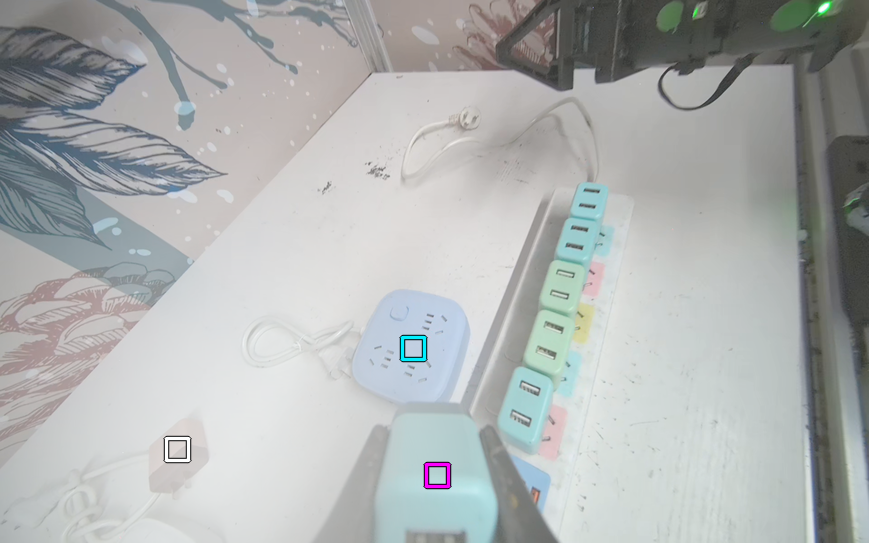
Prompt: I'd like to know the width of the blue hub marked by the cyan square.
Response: 101 millimeters

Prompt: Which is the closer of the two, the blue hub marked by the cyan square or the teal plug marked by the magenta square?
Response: the teal plug

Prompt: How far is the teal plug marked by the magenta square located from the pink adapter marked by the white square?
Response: 357 millimeters

